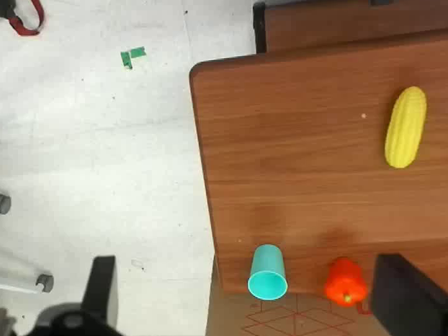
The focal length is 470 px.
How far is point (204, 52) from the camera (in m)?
1.317
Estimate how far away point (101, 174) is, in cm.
163.1
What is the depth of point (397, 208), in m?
0.615
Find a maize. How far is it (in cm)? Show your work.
Position in the image: (405, 127)
Opposite edges: (396, 168), (415, 86)
Apparent span = sqrt((415 - 396)^2 + (168 - 86)^2) = 84 px
Real span: about 9.8 cm
Distance = focal length * real span / apparent span = 470 * 9.8 / 84 = 54.8 cm
